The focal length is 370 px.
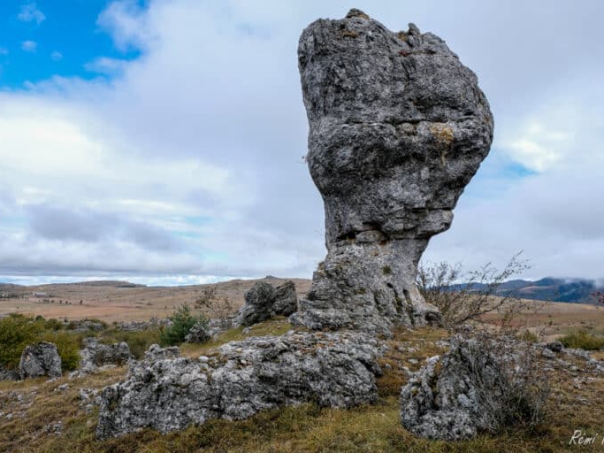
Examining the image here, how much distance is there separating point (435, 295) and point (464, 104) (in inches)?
460

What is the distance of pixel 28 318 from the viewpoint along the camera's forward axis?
106 feet

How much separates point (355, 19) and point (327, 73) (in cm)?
349

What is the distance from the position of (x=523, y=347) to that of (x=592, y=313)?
216ft

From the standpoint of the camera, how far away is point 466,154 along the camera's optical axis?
62.0 feet

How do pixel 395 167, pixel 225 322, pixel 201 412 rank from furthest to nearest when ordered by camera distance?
pixel 225 322 > pixel 395 167 > pixel 201 412

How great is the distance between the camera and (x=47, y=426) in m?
10.8

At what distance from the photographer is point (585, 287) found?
10.2m

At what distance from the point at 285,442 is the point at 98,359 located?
26.8 metres

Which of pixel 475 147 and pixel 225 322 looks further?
pixel 225 322

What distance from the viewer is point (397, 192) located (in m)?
18.7

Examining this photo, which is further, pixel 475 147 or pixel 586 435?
pixel 475 147

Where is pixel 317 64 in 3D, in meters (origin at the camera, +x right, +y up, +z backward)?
(0.84, 8.49, -19.27)

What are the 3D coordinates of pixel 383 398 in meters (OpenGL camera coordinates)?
(2.19, -4.62, -9.92)

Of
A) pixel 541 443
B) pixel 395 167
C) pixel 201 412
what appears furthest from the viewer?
pixel 395 167

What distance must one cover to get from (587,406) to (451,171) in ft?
40.5

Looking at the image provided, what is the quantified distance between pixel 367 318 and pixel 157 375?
31.5 ft

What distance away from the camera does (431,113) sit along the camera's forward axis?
19007 mm

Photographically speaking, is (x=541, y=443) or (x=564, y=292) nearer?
(x=541, y=443)

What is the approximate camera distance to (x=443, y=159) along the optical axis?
18.8 meters

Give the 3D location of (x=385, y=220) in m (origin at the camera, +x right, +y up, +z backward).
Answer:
(4.27, 0.30, -18.93)

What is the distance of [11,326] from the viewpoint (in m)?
26.7

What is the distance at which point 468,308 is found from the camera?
75.7 ft
